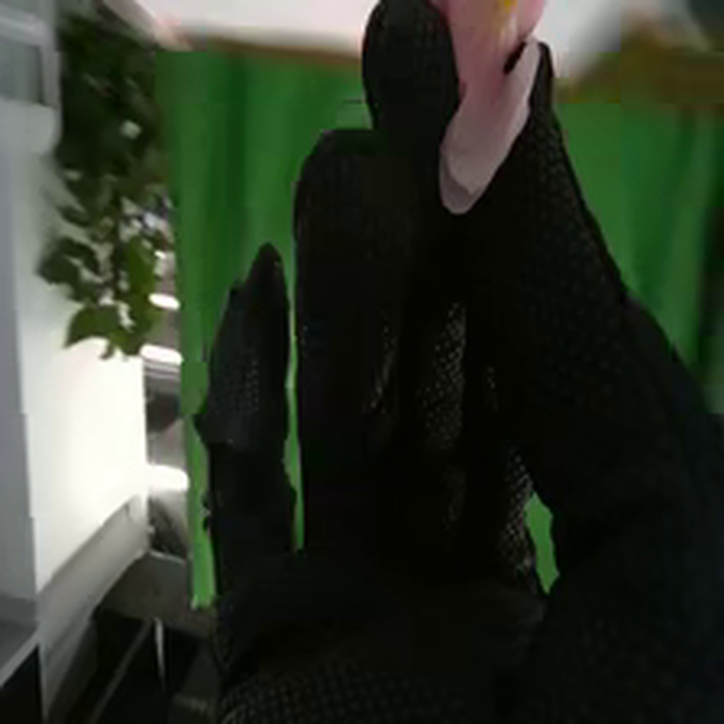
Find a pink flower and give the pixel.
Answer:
(476, 105)

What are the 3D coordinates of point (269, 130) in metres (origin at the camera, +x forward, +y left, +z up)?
(1.206, 0.317, 0.426)

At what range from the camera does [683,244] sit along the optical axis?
1075 mm

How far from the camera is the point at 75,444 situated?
256.8 centimetres

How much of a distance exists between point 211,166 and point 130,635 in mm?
2392

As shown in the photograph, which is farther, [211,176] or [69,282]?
[69,282]

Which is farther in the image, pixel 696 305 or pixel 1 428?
pixel 1 428

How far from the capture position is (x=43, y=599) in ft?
8.01

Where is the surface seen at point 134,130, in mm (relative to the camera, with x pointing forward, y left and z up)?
(2268, 1450, 806)

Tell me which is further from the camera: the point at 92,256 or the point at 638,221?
the point at 92,256

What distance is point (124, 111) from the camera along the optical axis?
2.23 m

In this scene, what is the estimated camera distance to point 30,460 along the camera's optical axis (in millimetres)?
2286

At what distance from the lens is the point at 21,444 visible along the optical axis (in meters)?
2.25

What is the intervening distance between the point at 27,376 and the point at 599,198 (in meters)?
3.02

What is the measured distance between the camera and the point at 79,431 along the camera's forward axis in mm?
2585

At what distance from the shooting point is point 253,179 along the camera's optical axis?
4.038 feet

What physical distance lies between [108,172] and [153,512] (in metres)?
1.62

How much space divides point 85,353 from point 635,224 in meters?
3.17
